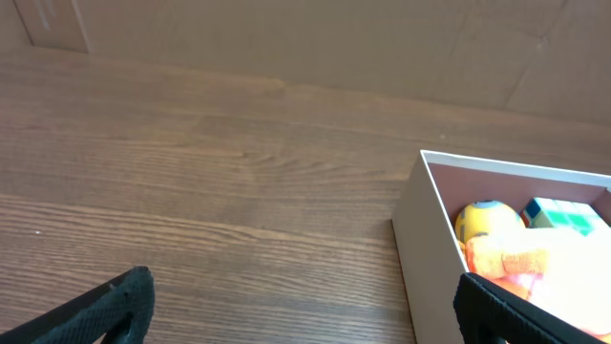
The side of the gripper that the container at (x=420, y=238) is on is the right.
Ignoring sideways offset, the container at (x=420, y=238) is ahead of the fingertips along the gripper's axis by 13.3 cm.
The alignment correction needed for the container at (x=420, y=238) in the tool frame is 9.3 cm to the right and 8.7 cm down.
